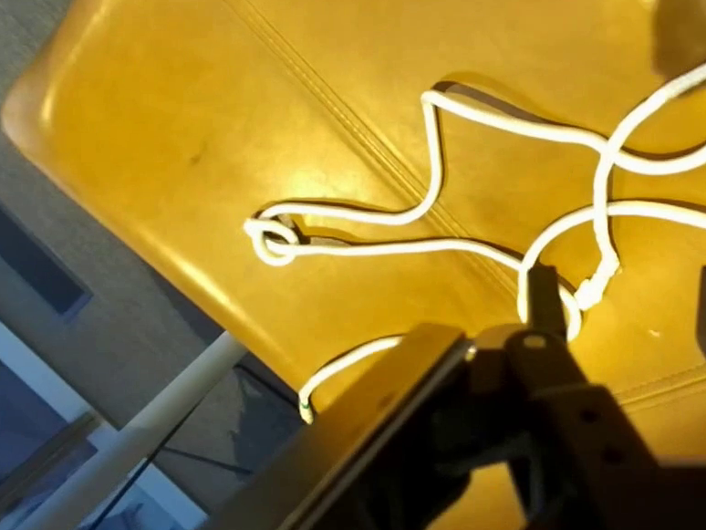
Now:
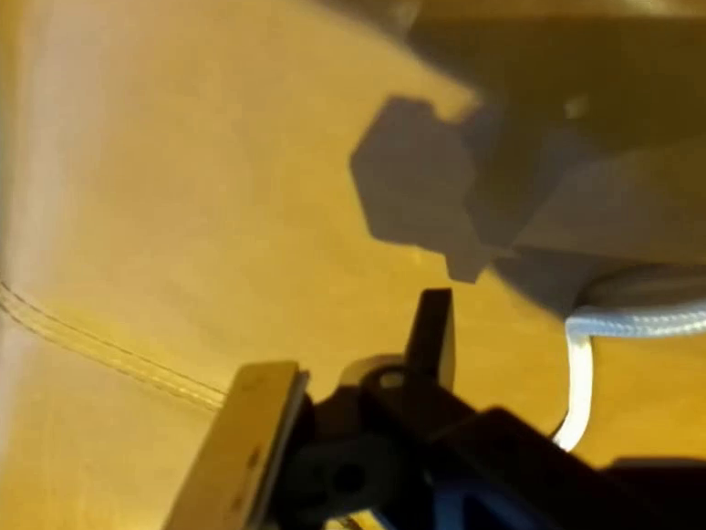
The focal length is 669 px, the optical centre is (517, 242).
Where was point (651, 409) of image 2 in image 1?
[521, 85]
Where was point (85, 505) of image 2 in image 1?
[137, 76]
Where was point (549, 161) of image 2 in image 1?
out of view
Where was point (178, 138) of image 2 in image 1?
out of view
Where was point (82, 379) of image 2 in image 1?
out of view
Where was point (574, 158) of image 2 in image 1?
out of view
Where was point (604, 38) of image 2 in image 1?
out of view
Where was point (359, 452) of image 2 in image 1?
on the gripper
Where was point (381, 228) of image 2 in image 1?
out of view
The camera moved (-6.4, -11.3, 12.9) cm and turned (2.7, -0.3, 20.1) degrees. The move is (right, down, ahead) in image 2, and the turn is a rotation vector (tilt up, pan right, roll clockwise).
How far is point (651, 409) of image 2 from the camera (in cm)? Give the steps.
Match in image 1: (521, 85)
Lens distortion: small
Without the rotation = (521, 85) rotated by (-2.7, 0.3, -20.1) degrees = (476, 125)
Shift in y = 125 − 409 = -284 px
Pixels from centre = 125 − 242 = -117 px
Depth = (focal length × move down − pixels from centre × move ahead) ÷ shift = (669 × (-11.3) − (-117) × 12.9) ÷ (-284) = (-7559.7 − (-1509.3)) ÷ (-284) = -6050.4 ÷ (-284) = 21.3 cm
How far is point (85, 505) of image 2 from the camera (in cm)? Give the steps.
Match in image 1: (137, 76)
Lens distortion: small
Without the rotation = (137, 76) rotated by (-2.7, 0.3, -20.1) degrees = (116, 247)
Shift in y = 247 − 505 = -258 px
Pixels from centre = 247 − 242 = 5 px
Depth = (focal length × move down − pixels from centre × move ahead) ÷ shift = (669 × (-11.3) − 5 × 12.9) ÷ (-258) = (-7559.7 − 64.5) ÷ (-258) = -7624.2 ÷ (-258) = 29.6 cm
